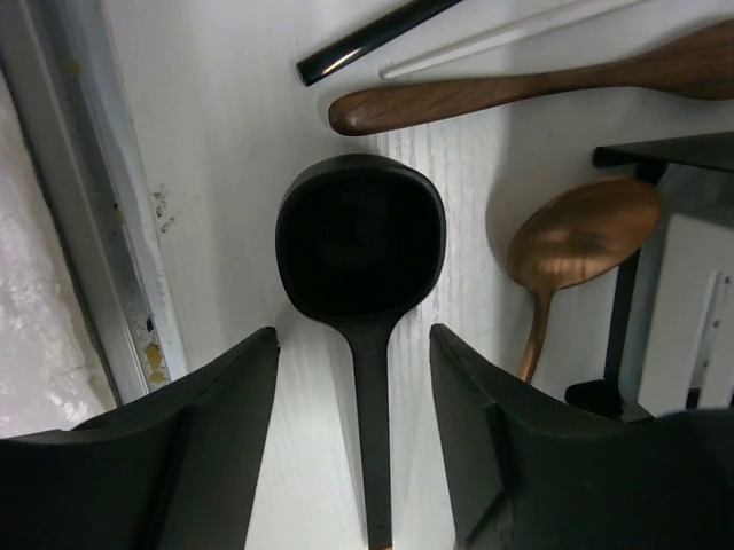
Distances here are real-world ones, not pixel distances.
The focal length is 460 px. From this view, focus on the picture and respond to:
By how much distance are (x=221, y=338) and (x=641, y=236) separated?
0.136m

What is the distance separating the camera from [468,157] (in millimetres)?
143

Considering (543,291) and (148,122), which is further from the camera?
(543,291)

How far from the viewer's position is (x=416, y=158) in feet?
0.459

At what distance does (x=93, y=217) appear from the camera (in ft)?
0.419

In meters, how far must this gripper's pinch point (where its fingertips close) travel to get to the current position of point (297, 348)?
0.022

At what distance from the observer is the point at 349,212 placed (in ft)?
0.388

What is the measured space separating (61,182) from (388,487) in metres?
0.154

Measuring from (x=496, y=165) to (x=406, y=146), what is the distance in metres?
0.031

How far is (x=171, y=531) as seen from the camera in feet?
0.233

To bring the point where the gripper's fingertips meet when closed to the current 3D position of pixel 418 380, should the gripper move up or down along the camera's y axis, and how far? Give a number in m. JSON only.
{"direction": "down", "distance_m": 0.020}

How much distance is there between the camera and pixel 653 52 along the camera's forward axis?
140 mm

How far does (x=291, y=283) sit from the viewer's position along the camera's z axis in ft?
0.380

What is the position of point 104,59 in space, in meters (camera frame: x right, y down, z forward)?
(-0.067, -0.055, 0.113)

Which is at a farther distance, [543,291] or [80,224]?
[543,291]

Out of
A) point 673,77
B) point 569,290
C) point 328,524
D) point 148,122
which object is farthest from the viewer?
point 328,524

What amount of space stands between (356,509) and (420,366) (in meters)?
0.074

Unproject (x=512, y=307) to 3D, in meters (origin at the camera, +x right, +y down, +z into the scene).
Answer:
(0.054, 0.011, 0.170)

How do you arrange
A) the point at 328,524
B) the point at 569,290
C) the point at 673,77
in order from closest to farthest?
the point at 673,77
the point at 569,290
the point at 328,524

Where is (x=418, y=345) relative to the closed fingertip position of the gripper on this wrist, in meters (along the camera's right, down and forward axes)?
(0.023, 0.006, 0.018)

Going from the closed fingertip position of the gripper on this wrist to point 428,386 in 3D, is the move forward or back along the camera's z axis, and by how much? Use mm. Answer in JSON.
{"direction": "forward", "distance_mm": 27}

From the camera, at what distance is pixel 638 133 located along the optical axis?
153mm

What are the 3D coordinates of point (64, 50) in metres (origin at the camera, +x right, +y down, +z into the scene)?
(-0.075, -0.056, 0.111)

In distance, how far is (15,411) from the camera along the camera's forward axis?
142 millimetres

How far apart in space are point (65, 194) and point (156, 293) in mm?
37

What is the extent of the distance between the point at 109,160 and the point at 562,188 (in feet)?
0.462

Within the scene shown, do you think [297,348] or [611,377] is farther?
[611,377]
